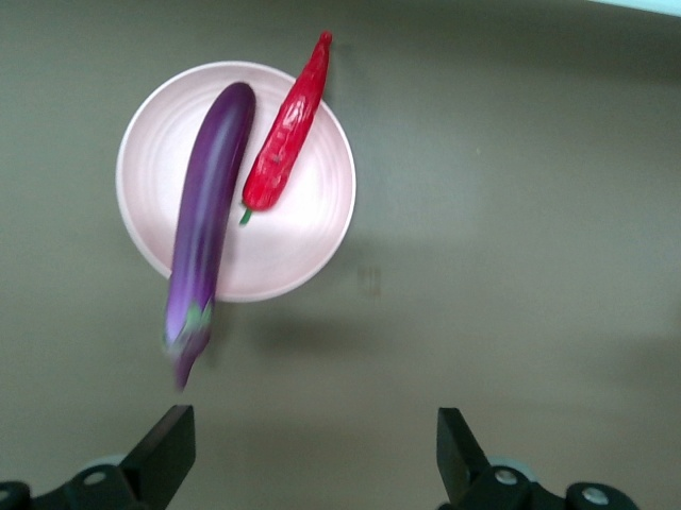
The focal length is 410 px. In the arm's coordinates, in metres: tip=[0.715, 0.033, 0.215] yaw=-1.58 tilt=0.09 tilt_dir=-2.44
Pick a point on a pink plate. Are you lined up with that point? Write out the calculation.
Pink plate: at (272, 254)
Spot straight below the gripper: (318, 289)
Offset right in the picture ≈ -0.040 m
Offset up in the picture ≈ 0.034 m
Picture right, in the arm's axes = (cos(yaw), sin(yaw)) = (cos(-1.58), sin(-1.58)) = (-0.009, -1.000)
Picture up, in the arm's axes = (-sin(yaw), cos(yaw)) = (1.000, -0.009)
Move = offset right * picture right + offset up * picture up = -0.040 * (-0.009, -1.000) + 0.034 * (1.000, -0.009) = (0.034, 0.040) m
New position = tip + move = (0.715, 0.033) + (0.034, 0.040) = (0.749, 0.073) m
Length of the move = sqrt(0.034^2 + 0.040^2) = 0.052 m
Lined up (within 0.02 m)? 0.052 >= 0.02, so no
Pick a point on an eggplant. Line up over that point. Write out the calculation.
Eggplant: at (218, 149)
Spot straight below the gripper: (318, 289)
Offset right in the picture ≈ -0.075 m
Offset up in the picture ≈ 0.123 m
Picture right, in the arm's axes = (cos(yaw), sin(yaw)) = (cos(-1.58), sin(-1.58)) = (-0.009, -1.000)
Picture up, in the arm's axes = (-sin(yaw), cos(yaw)) = (1.000, -0.009)
Move = offset right * picture right + offset up * picture up = -0.075 * (-0.009, -1.000) + 0.123 * (1.000, -0.009) = (0.124, 0.074) m
New position = tip + move = (0.715, 0.033) + (0.124, 0.074) = (0.839, 0.107) m
Length of the move = sqrt(0.124^2 + 0.074^2) = 0.144 m
Lined up before moving (within 0.02 m)? 0.144 >= 0.02, so no
